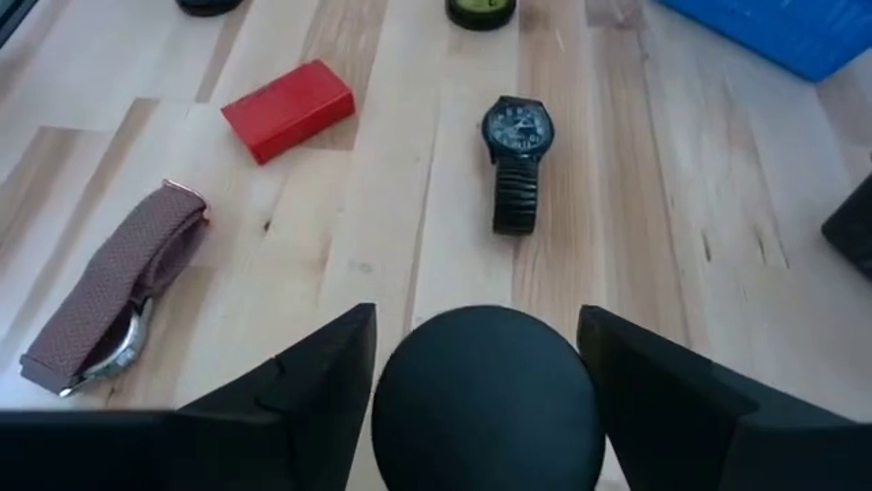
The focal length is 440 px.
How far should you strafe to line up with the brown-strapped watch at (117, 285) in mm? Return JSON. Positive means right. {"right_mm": -142}
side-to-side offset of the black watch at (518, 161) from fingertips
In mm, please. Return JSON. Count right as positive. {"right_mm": 28}
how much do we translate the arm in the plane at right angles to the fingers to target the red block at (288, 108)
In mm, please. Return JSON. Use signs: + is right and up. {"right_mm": -89, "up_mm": 43}
